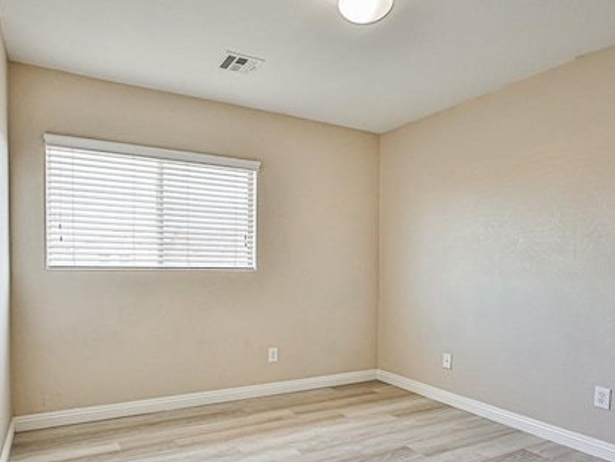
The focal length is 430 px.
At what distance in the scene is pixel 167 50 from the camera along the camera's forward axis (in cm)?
280

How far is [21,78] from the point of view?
2937 millimetres

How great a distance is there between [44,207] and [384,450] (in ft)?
9.20

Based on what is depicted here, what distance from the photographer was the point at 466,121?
369cm

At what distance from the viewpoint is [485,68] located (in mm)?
3099

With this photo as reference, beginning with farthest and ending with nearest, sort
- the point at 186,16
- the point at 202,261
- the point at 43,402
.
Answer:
the point at 202,261, the point at 43,402, the point at 186,16

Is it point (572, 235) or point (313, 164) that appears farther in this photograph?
point (313, 164)

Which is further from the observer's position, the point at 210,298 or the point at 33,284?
the point at 210,298

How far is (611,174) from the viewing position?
9.00 feet

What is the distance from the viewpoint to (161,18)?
2.44 m

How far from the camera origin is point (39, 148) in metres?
2.97

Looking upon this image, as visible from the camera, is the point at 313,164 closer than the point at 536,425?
No

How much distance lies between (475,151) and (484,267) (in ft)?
3.09

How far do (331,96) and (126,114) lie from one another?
5.27 ft

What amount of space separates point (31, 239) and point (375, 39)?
2614 mm

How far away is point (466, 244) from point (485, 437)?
4.82ft

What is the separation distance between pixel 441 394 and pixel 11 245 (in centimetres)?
353

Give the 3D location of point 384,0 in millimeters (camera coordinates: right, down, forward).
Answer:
(367, -1110, 2190)

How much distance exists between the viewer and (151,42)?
2688 millimetres

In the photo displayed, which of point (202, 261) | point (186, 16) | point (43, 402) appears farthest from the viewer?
point (202, 261)

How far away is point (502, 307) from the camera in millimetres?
3318

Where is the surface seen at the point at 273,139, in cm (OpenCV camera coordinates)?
(-31, -81, 394)

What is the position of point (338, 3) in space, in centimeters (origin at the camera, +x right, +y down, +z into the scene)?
(16, -117, 233)
